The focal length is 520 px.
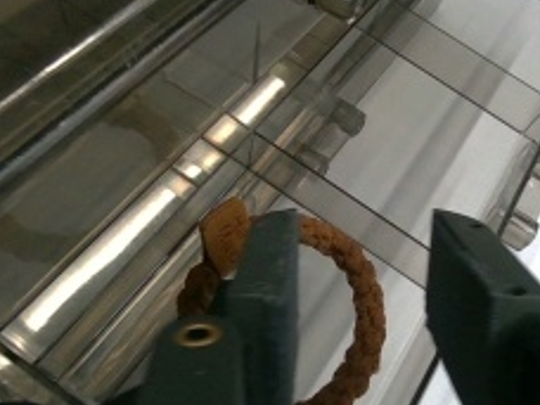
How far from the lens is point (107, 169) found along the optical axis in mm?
90

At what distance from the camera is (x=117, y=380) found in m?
0.15

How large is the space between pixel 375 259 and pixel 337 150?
4.2 centimetres

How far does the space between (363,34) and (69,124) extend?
12.6 cm

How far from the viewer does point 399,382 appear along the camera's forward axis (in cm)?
15.9

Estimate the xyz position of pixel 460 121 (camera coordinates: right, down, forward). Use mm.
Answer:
(81, -34, 214)

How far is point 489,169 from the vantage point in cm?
20.3

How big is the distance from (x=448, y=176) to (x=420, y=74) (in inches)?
2.09

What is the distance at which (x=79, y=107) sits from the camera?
72 millimetres

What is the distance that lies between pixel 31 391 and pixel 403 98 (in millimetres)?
178

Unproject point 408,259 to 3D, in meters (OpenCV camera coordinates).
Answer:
(0.050, 0.020, 0.181)

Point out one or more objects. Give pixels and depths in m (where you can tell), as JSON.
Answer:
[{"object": "drawer", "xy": [432, 138], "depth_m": 0.208}, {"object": "brown braided ring", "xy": [356, 292]}]

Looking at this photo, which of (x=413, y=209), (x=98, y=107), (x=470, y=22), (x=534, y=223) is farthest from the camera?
(x=470, y=22)

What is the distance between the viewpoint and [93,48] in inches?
3.06

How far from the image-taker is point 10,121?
0.231 ft

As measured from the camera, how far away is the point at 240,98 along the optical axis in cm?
12.0

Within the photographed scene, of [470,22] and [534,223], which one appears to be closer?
[534,223]

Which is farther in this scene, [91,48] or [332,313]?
[332,313]
